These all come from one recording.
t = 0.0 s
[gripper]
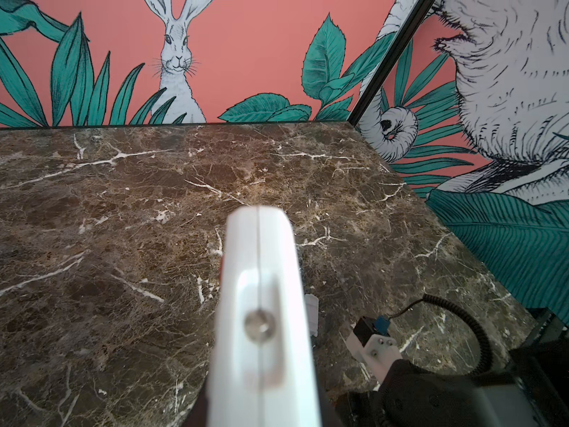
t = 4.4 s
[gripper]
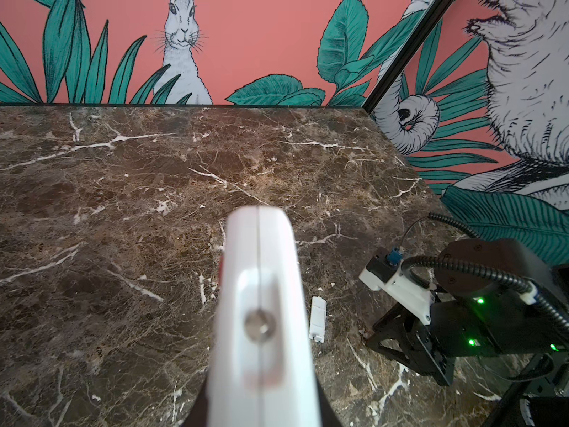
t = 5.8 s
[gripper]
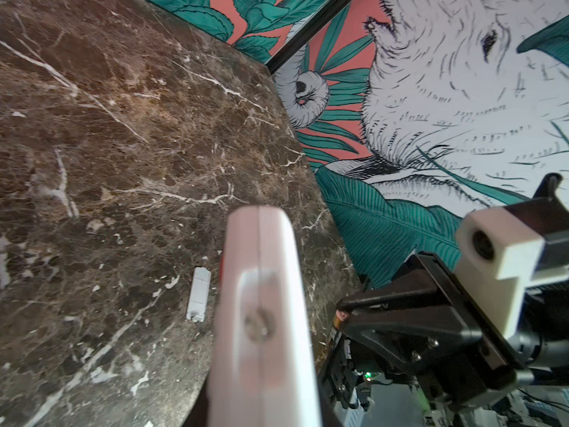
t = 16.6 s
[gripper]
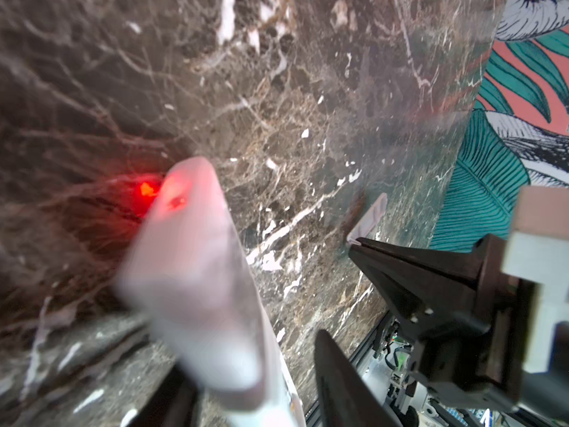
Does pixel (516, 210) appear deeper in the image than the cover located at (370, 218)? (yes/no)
No

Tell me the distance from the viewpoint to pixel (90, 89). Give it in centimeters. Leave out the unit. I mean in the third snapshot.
27

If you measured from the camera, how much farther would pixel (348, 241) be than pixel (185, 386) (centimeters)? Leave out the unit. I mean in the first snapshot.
25

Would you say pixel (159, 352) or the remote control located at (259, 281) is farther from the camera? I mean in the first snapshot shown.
pixel (159, 352)

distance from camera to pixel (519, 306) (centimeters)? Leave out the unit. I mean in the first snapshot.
62

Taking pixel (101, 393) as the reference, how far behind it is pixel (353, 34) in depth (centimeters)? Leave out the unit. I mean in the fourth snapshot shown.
6

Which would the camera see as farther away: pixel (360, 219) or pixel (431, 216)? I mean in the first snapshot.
pixel (431, 216)

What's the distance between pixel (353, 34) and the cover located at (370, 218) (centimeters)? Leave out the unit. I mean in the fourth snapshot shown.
15

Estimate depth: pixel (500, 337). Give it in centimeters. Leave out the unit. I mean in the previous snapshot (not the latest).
18

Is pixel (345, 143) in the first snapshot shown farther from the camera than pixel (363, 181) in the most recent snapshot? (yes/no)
Yes

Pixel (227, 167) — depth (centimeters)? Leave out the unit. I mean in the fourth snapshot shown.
10

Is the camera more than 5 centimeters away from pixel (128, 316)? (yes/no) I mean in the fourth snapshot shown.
Yes

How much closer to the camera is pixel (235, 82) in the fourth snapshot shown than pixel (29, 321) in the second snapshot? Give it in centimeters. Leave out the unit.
16

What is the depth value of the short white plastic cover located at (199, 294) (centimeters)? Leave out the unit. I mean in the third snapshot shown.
30

